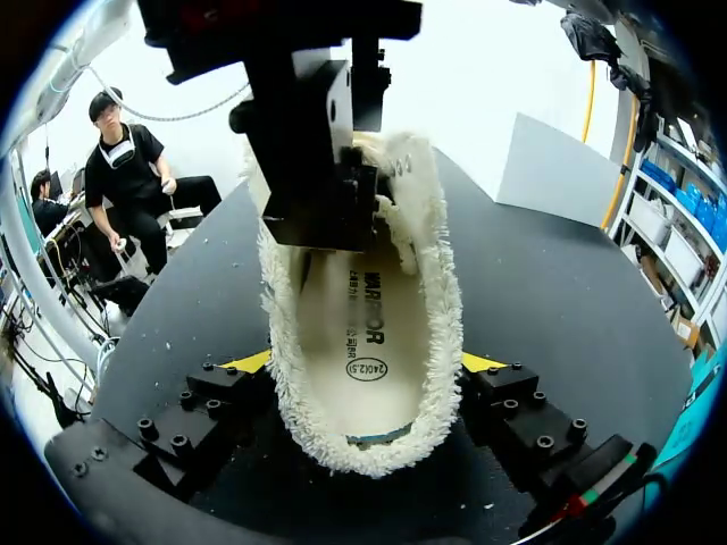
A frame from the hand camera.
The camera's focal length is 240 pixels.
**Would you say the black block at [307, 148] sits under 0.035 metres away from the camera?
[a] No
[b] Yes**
a

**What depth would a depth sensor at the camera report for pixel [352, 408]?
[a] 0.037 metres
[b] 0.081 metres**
b

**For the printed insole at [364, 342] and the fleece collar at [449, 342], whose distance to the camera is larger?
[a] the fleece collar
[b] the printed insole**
b

